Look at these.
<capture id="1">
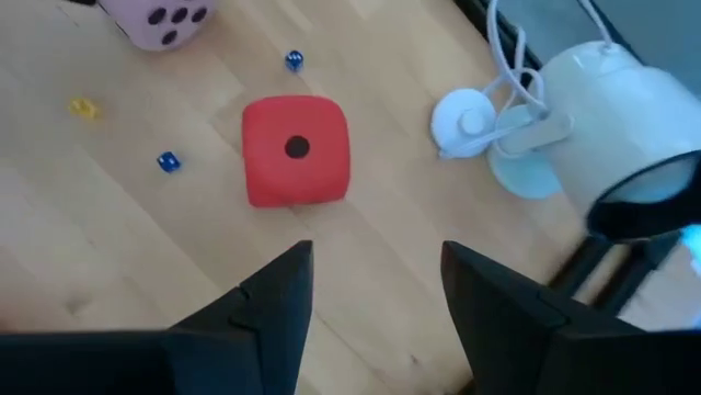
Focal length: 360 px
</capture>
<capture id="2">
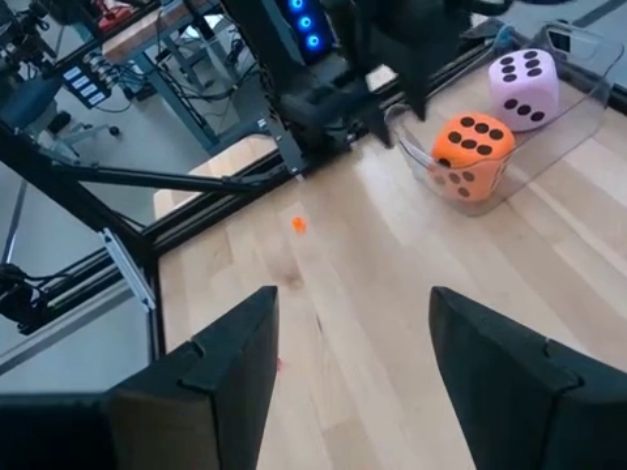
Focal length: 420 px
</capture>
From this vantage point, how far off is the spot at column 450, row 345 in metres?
around 0.093 m
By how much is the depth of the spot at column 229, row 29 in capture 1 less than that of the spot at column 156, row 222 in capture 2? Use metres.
0.453 m
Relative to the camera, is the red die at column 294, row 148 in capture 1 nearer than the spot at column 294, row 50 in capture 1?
yep
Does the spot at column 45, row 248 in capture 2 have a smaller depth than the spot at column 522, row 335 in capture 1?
nope
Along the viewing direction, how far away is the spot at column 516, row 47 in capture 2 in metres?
around 0.657 m
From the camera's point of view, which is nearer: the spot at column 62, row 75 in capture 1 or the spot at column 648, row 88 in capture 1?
the spot at column 648, row 88 in capture 1
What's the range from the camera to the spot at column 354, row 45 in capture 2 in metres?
around 0.341 m
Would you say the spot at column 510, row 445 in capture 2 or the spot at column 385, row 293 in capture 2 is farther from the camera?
the spot at column 385, row 293 in capture 2
